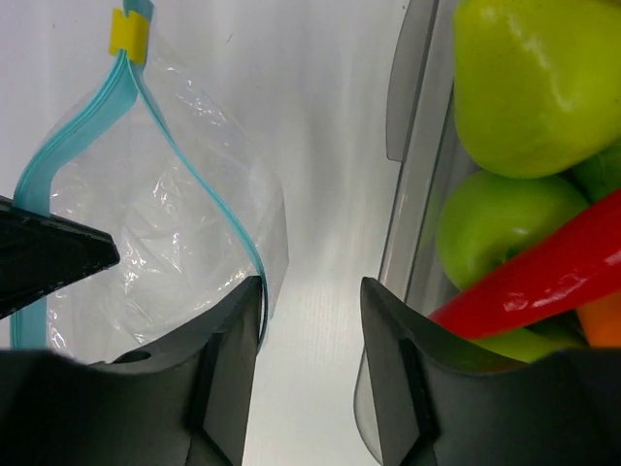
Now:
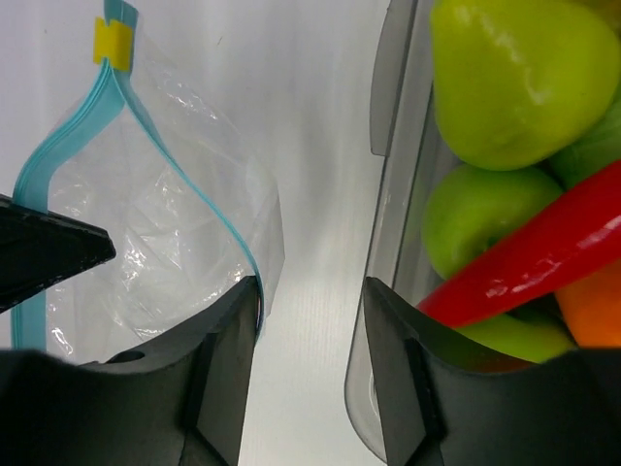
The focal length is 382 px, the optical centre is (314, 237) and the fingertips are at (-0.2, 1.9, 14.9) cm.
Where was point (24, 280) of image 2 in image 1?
[24, 286]
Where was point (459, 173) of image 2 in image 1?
[476, 179]
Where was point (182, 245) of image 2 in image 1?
[183, 247]
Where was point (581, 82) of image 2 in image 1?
[615, 88]
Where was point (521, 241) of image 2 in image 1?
[544, 255]
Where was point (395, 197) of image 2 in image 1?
[411, 203]
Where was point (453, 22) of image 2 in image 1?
[479, 23]
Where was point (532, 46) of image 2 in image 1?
[562, 50]
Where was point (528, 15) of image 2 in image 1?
[560, 16]
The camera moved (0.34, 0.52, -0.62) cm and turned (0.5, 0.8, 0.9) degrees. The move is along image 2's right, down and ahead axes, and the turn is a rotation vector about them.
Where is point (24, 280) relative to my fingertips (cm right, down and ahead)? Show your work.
Same point in image 1: (24, 286)
Lens distortion: small, but the parallax is too slight for a reliable depth
Depth by eye: about 16.7 cm
Right of the camera: about -12.9 cm
Down from the camera: about 1.9 cm
Offset = (right, down, depth) - fingertips = (-12.9, 1.9, 16.7) - (-0.2, 1.9, 14.9) = (-12.7, 0.0, 1.8) cm
If I closed now, would that point be between the fingertips? no
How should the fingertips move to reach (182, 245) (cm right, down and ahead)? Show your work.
Same point in image 1: (183, 247)
Lens distortion: small
Corrected for the turn = (183, 247) rotated by (-0.5, -0.8, -0.9) degrees = (177, 253)
Disparity in y = 253 - 245 = 8 px, too small to triangulate
Depth by eye: about 34.4 cm
Right of the camera = (x - centre x) * depth / focal length = (182 - 314) * 34.4 / 382 = -11.9 cm
Down from the camera = (y - centre y) * depth / focal length = (245 - 237) * 34.4 / 382 = 0.7 cm
Offset = (right, down, depth) - fingertips = (-11.9, 0.7, 34.4) - (-0.2, 1.9, 14.9) = (-11.7, -1.2, 19.5) cm
If I closed now, would that point be between the fingertips? no
